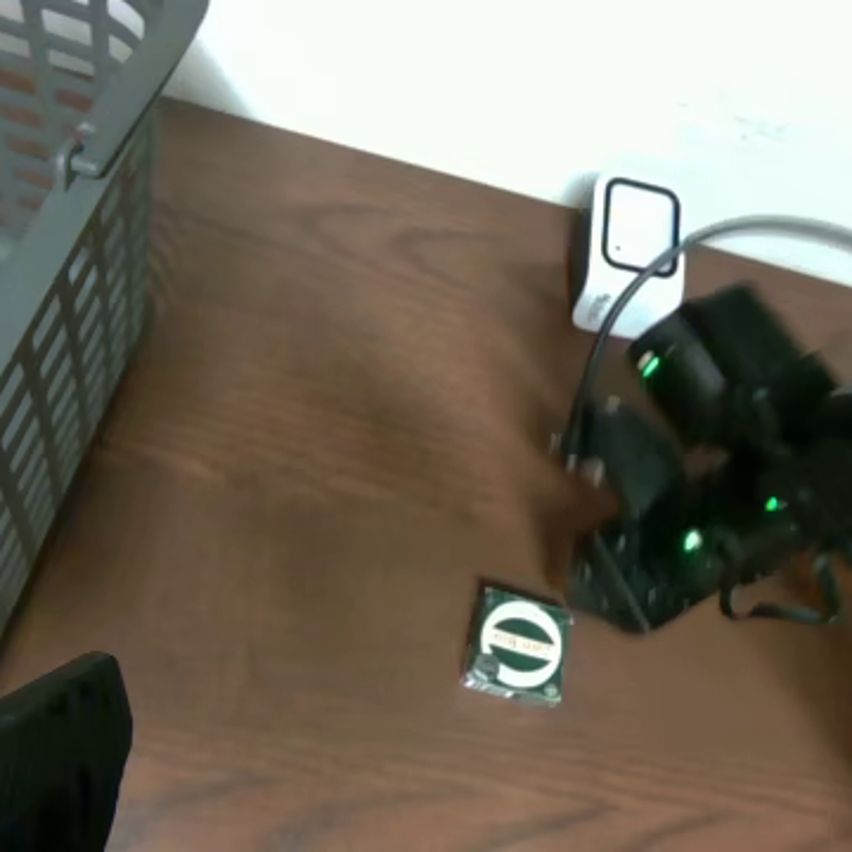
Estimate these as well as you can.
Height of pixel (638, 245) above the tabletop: 71 millimetres
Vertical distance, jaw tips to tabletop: 419 millimetres
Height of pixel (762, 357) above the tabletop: 270 millimetres
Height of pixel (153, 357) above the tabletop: 0 millimetres
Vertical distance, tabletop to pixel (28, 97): 139 millimetres
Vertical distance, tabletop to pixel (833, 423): 297 millimetres
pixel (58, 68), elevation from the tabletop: 164 millimetres
